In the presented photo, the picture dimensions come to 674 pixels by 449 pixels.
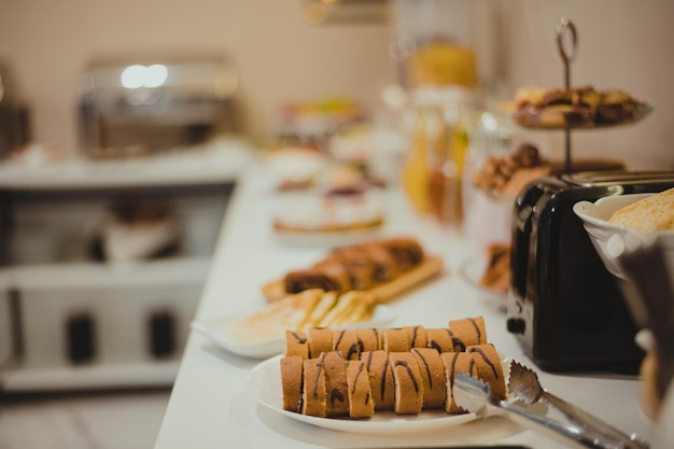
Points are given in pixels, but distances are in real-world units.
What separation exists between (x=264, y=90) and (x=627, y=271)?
3838 mm

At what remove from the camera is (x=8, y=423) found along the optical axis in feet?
8.79

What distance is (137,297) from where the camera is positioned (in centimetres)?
317

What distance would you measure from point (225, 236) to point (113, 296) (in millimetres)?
1396

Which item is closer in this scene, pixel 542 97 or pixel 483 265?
pixel 542 97

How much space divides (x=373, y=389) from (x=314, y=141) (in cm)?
287

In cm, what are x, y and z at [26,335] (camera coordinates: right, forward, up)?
(-135, 319, -48)

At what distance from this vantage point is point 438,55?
2236 millimetres

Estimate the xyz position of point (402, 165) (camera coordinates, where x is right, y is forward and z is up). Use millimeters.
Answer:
(243, 2738, 221)

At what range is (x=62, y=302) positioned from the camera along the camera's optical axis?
316cm

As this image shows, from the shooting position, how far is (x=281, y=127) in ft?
12.7

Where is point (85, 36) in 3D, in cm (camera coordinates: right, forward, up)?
(-143, 418, 107)

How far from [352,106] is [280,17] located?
2.44ft

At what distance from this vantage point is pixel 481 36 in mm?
2783

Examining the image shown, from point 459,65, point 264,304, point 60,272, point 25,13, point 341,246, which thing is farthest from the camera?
point 25,13

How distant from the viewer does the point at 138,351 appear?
3230 millimetres

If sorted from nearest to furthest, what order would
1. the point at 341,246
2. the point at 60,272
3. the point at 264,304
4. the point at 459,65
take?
the point at 264,304
the point at 341,246
the point at 459,65
the point at 60,272

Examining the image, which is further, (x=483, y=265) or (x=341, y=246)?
(x=341, y=246)

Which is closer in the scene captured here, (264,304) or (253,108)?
(264,304)

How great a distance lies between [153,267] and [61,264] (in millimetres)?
552

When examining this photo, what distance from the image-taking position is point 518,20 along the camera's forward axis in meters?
2.16

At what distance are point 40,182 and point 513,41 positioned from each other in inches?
83.4

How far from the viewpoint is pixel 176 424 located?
2.89ft
